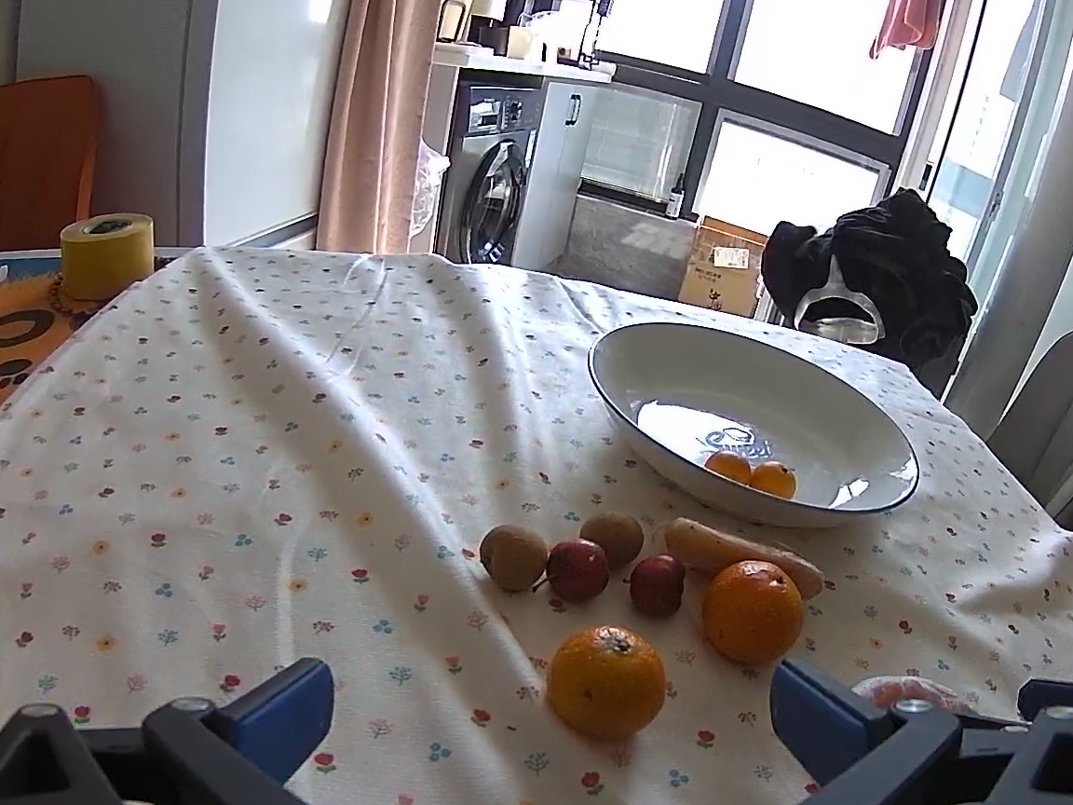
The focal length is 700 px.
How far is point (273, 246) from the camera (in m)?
1.10
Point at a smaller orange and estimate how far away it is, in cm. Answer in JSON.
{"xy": [607, 681], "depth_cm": 22.0}
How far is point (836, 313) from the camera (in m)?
1.26
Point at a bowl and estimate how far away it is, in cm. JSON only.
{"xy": [750, 364], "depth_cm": 46.7}
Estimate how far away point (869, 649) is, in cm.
29.7
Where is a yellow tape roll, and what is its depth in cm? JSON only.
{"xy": [107, 252], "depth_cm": 42.3}
